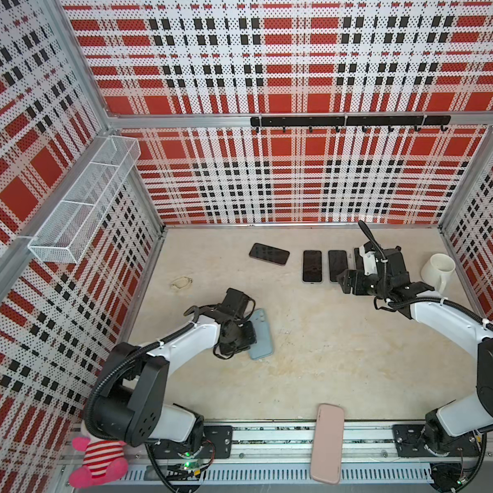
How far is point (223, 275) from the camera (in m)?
1.078
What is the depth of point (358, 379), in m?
0.860
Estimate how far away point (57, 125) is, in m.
0.744
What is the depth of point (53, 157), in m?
0.727
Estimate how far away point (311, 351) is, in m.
0.903
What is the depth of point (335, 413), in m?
0.772
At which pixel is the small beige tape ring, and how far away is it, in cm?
(182, 282), 105.6 cm
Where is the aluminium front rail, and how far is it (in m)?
(263, 451), 0.742 m
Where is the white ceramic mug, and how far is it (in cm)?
(437, 272), 99.1 cm
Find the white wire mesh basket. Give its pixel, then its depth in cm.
(77, 218), 72.8 cm
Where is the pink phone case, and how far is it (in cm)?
(329, 426), 75.9 cm
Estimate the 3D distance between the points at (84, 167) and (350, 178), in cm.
83.7
